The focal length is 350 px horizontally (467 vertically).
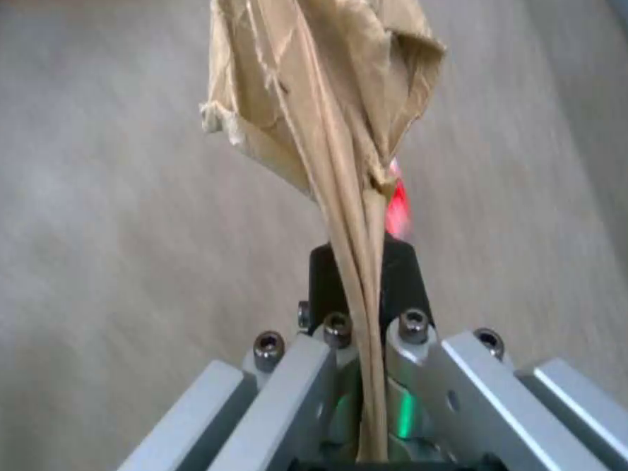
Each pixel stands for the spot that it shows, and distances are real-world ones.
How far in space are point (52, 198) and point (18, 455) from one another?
266 millimetres

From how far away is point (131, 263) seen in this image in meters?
0.45

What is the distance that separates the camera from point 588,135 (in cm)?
44.6

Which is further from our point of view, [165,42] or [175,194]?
[165,42]

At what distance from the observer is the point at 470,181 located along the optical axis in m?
0.44

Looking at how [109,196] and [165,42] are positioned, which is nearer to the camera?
[109,196]

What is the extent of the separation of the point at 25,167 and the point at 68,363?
0.930ft

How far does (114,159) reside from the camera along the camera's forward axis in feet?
1.73

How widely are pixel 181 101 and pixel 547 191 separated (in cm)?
53.7

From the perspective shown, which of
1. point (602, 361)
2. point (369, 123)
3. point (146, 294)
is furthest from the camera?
point (146, 294)

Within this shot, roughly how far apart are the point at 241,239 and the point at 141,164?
19.6cm

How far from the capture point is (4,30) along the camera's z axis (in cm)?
69.5

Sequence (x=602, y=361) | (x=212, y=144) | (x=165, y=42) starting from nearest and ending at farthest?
(x=602, y=361) → (x=212, y=144) → (x=165, y=42)

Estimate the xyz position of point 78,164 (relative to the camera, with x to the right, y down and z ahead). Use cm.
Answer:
(-35.9, -8.1, 53.2)

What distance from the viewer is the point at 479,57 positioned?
52.3 centimetres

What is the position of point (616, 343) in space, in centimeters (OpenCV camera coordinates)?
(31.0, 8.3, 34.5)

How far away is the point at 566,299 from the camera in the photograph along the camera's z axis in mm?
369

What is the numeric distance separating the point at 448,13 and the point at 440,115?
0.17 metres

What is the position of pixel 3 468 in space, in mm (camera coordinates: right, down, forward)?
(-328, 185, 372)

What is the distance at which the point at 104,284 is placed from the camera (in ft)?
1.46

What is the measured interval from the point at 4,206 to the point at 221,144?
325 mm

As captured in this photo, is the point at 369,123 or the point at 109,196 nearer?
the point at 369,123

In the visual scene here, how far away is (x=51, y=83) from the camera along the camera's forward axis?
61.6 centimetres
